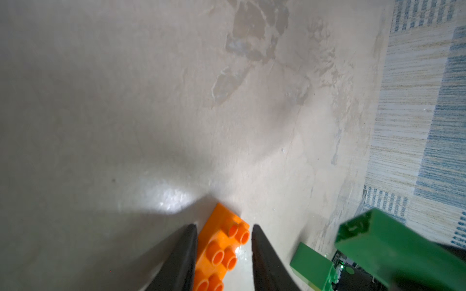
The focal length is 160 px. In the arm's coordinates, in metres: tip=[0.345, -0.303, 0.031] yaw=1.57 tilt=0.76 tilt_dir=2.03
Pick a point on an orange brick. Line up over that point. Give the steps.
Orange brick: pixel (224, 234)
Going straight down, the gripper lands at: (225, 233)
Error right in the picture ≈ -0.001 m
Error up in the picture ≈ -0.001 m
Picture right, in the arm's axes = (cos(yaw), sin(yaw)) = (cos(1.57), sin(1.57)) = (0.001, 1.000)
Picture up, in the arm's axes = (-sin(yaw), cos(yaw)) = (-1.000, 0.001)
Move = error right × picture right + error up × picture up = -0.001 × (0.001, 1.000) + (-0.001) × (-1.000, 0.001) = (0.001, -0.001) m
New position = tip + move = (0.345, -0.303) + (0.001, -0.001) = (0.346, -0.304) m
Length of the move = √(0.001² + (-0.001)²) = 0.001 m
Already lined up (within 0.02 m)? 0.001 < 0.02, so yes
